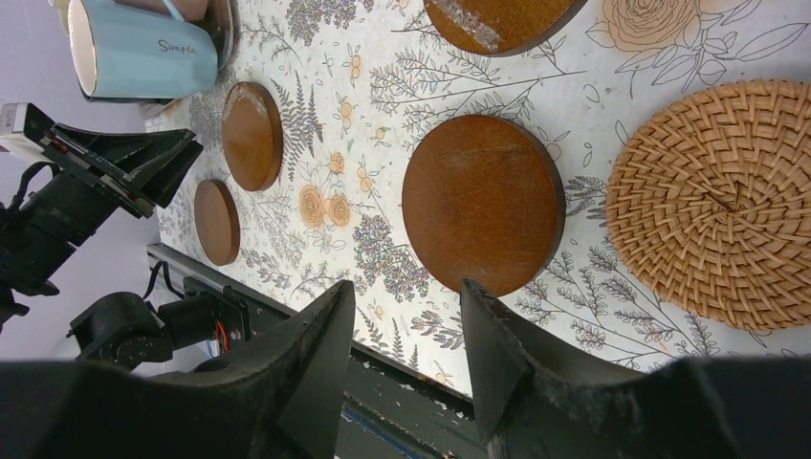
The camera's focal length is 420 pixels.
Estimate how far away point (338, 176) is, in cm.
34.5
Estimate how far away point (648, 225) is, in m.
0.187
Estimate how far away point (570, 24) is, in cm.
20.1
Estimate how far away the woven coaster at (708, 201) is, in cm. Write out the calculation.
Actual span: about 9.5 cm
Opposite edges: (708, 89), (708, 316)
Apparent span = 316 - 89 = 227 px
Depth = focal length * actual span / apparent span = 420 * 9.5 / 227 = 17.6 cm
